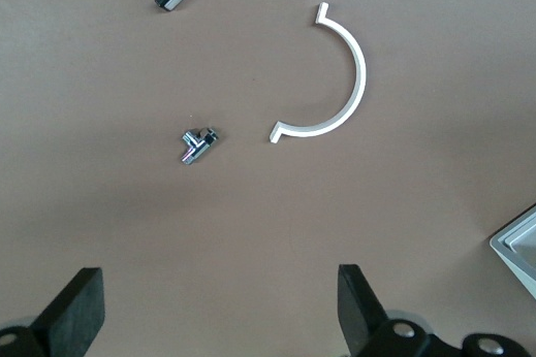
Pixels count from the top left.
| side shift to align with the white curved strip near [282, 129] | 5.6 centimeters right |
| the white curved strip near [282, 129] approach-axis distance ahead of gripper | 38.2 centimeters |
